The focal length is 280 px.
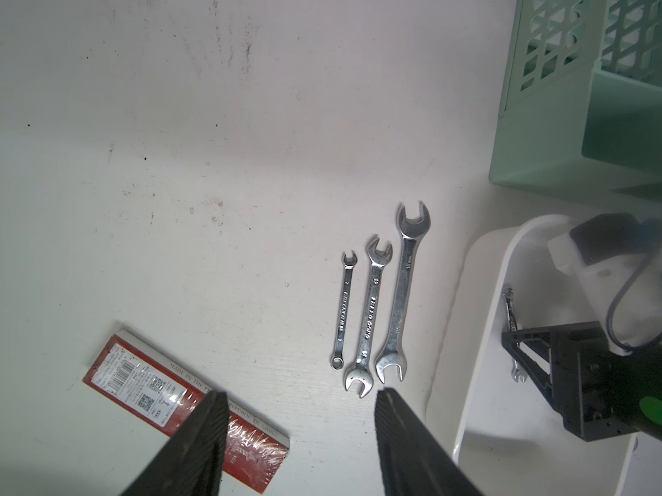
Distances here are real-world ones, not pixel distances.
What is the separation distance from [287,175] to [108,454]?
30.2 centimetres

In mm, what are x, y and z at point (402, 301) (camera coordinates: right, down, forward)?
(73, 52, 297)

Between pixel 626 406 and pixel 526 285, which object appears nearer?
pixel 626 406

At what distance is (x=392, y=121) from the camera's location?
291mm

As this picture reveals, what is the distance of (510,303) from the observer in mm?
317

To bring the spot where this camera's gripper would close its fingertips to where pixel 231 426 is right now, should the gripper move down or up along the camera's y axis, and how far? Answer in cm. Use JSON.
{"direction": "down", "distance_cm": 10.6}

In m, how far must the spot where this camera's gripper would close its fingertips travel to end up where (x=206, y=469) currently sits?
0.03

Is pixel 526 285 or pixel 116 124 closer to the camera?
pixel 116 124

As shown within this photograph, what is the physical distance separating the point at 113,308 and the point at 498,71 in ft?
1.48

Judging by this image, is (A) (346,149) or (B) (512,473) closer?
(A) (346,149)

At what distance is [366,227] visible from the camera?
288 millimetres

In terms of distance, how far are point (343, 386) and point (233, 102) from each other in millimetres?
286

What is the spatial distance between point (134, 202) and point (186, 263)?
0.236 feet

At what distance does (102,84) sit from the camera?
23.6cm

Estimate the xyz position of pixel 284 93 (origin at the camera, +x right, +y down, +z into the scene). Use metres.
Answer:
(-0.046, -0.143, 0.269)

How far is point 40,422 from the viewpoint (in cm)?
23.3

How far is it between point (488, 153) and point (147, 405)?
1.337ft

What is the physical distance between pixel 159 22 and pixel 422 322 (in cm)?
37.8

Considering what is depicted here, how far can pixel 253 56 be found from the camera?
0.26 m

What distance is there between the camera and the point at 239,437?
0.831 ft

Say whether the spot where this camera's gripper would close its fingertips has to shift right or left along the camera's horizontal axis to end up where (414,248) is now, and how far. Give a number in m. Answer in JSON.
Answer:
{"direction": "right", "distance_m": 0.094}

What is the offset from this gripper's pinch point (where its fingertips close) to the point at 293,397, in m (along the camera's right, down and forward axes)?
(-0.029, 0.092, 0.183)

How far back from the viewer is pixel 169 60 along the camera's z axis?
24.7cm

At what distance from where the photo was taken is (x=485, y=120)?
0.31 metres

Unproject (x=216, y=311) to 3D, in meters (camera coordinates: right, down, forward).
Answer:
(-0.112, 0.057, 0.261)
